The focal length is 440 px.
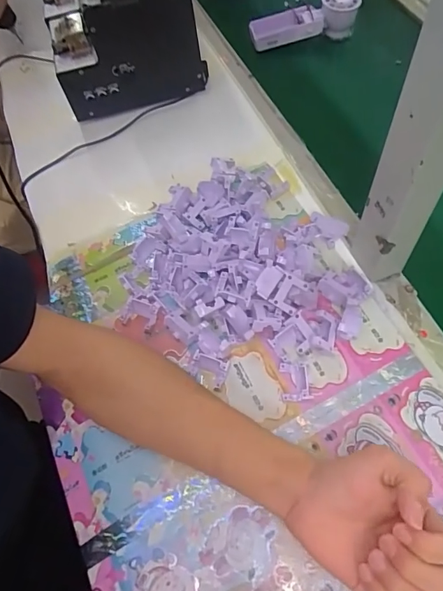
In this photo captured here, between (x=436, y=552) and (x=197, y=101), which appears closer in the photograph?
(x=436, y=552)

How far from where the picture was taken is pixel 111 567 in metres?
0.377

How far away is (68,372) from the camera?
0.382 meters

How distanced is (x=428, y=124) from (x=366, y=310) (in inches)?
7.63

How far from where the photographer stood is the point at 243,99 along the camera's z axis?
606mm

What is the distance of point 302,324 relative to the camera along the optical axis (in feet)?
1.402

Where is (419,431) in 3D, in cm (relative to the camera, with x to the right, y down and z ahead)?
(17.3, 11.8, 38.8)

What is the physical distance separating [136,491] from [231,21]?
70.1 centimetres

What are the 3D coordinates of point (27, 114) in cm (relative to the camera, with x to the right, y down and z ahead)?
(-29.2, -27.4, 66.8)

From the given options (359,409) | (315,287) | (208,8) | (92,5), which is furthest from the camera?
(208,8)

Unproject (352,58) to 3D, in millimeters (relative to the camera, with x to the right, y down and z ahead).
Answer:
(218, -394, 713)

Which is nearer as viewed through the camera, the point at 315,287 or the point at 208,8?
the point at 315,287

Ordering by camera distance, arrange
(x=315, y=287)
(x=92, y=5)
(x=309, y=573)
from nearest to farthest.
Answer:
(x=309, y=573) < (x=315, y=287) < (x=92, y=5)

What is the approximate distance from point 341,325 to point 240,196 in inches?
7.53

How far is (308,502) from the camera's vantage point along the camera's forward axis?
33.1 cm

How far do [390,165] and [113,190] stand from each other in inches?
14.84

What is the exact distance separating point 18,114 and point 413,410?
659 millimetres

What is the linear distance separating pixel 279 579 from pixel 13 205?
0.769 meters

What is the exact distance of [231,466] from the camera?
13.97 inches

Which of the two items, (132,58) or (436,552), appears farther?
(132,58)

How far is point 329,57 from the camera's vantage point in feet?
2.326

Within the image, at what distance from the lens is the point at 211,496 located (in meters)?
0.387

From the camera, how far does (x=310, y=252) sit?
0.455 metres
